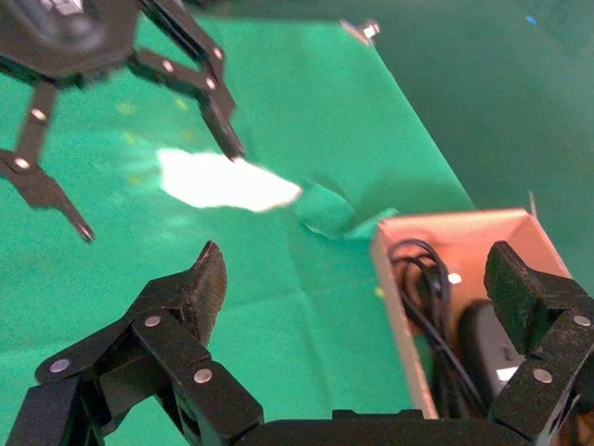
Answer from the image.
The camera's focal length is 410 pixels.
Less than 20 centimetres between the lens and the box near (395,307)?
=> No
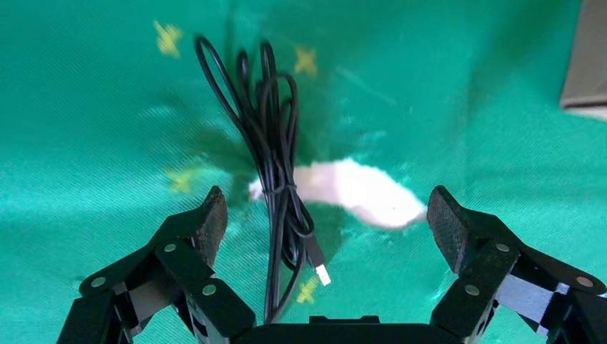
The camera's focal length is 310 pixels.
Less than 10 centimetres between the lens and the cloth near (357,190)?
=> No
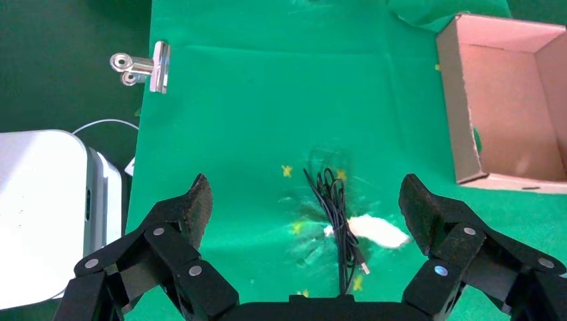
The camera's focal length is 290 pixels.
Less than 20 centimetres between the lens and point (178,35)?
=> No
